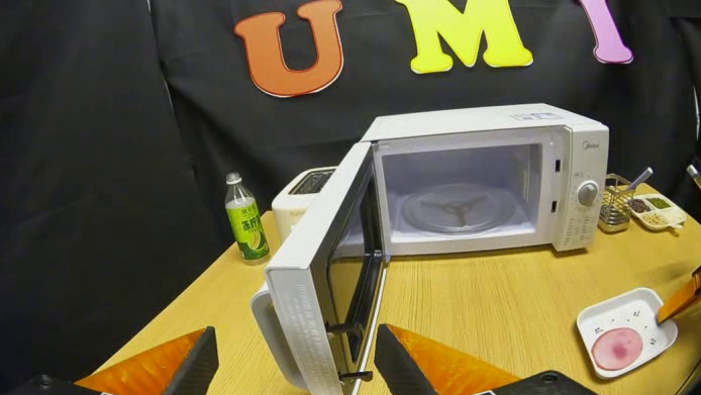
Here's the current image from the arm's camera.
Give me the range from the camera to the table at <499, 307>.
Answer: 0.392 metres or so.
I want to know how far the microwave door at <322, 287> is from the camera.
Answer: It's about 0.200 metres away.
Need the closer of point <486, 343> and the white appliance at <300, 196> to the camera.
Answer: I'd say point <486, 343>.
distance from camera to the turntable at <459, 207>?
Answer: Close to 0.605 metres.
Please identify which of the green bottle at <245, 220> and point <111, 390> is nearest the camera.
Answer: Pretty sure it's point <111, 390>.
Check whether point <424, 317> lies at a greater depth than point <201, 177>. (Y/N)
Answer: N
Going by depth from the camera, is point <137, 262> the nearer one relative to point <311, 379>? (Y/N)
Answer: N
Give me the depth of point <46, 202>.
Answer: I'd estimate 0.498 metres.
